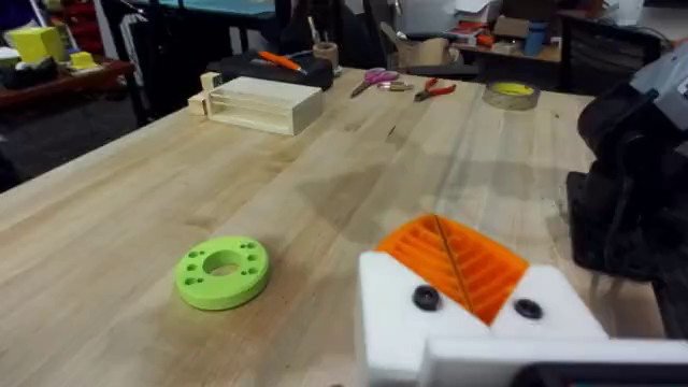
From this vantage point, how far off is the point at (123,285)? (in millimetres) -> Estimated at 385 millimetres.
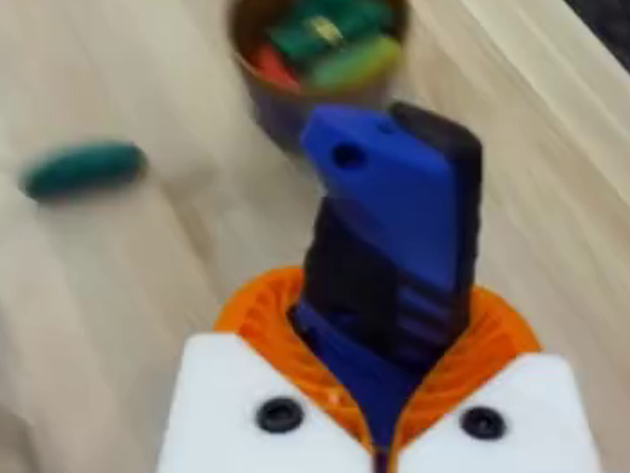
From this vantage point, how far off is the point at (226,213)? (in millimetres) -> Estimated at 525 millimetres.
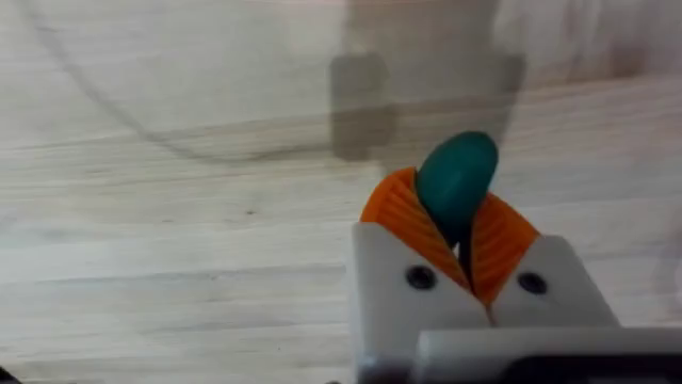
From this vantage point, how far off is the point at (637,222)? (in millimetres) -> Estimated at 277 millimetres.
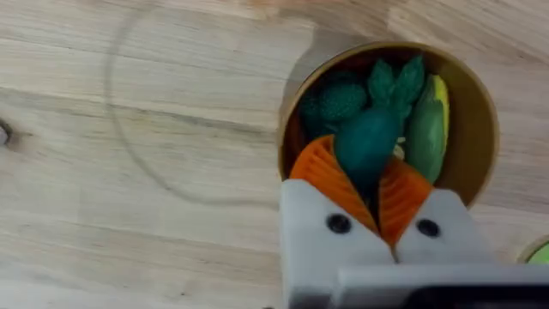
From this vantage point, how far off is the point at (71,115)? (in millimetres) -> Estimated at 306 millimetres.
